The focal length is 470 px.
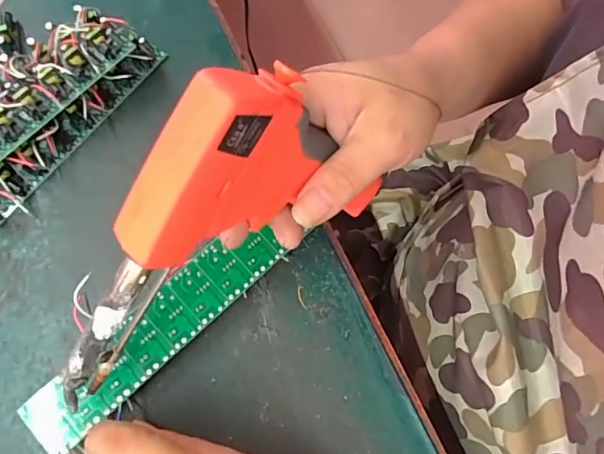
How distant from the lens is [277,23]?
136.3cm

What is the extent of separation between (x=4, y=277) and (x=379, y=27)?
1.385 metres

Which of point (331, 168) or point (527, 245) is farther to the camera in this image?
point (527, 245)

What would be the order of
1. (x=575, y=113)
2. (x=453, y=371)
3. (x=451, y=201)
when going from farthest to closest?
1. (x=451, y=201)
2. (x=453, y=371)
3. (x=575, y=113)

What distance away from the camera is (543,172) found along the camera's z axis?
26.6 centimetres

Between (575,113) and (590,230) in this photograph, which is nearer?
(590,230)

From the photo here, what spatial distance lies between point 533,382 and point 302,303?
14.2 centimetres

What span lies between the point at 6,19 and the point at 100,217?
6.80 inches

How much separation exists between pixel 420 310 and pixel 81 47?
299 millimetres

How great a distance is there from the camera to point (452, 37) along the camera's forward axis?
0.281 m

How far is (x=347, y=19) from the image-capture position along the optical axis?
141.6 cm

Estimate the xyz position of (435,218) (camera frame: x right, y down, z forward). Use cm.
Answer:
(11.5, -0.7, 40.5)

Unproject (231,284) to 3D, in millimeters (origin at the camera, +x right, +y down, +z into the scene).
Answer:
(-42, 35, 287)

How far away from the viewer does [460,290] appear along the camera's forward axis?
12.12 inches

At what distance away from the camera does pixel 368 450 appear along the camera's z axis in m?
0.279

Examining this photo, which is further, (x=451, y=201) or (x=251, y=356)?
(x=451, y=201)

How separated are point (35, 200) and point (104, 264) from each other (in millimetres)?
65

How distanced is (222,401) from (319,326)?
2.86 inches

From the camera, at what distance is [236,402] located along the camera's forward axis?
282 mm

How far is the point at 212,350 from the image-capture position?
290 mm

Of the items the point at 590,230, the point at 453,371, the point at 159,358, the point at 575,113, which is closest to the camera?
the point at 590,230

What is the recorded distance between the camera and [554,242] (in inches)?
10.04

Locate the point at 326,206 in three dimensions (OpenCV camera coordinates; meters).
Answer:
(0.012, -0.010, 0.225)
